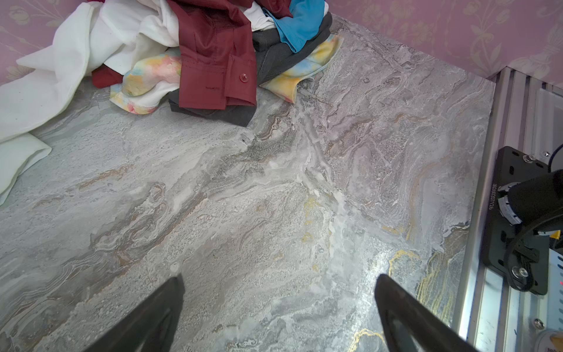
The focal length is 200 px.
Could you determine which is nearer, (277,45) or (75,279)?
(75,279)

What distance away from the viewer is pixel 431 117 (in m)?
0.351

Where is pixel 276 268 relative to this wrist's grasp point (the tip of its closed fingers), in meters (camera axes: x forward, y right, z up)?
(0.149, -0.003, -0.059)

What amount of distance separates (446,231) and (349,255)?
0.143m

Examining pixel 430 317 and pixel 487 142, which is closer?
pixel 430 317

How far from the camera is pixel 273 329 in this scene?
218 millimetres

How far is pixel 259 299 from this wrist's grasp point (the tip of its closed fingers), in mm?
162

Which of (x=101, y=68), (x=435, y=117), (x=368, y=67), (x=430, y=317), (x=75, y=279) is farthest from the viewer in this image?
(x=368, y=67)

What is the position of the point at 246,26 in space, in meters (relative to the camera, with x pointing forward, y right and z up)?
(0.282, -0.047, 0.195)

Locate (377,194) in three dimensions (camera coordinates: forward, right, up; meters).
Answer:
(0.288, 0.142, -0.030)

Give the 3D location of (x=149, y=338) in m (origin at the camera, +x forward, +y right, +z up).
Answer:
(0.073, -0.048, -0.057)

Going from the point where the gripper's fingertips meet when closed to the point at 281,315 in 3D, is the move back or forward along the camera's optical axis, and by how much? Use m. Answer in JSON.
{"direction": "forward", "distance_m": 0.130}

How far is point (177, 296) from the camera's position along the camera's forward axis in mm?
89

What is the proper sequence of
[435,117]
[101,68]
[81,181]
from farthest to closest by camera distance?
[435,117], [101,68], [81,181]

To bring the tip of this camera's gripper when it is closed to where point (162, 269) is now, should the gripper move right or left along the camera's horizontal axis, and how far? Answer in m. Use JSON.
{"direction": "left", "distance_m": 0.139}

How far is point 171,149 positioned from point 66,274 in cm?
18.1

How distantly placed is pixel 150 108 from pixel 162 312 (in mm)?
298

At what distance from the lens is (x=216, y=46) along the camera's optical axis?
0.271 metres

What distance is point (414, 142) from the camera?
1.075ft

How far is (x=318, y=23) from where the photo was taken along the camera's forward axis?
337mm

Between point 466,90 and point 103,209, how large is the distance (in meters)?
0.636

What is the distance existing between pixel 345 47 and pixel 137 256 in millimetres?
492

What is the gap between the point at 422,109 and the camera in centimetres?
35.7

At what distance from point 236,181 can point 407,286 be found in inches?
9.98

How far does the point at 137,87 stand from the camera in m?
0.279

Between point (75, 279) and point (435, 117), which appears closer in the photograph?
point (75, 279)

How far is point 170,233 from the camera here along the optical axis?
0.253 meters
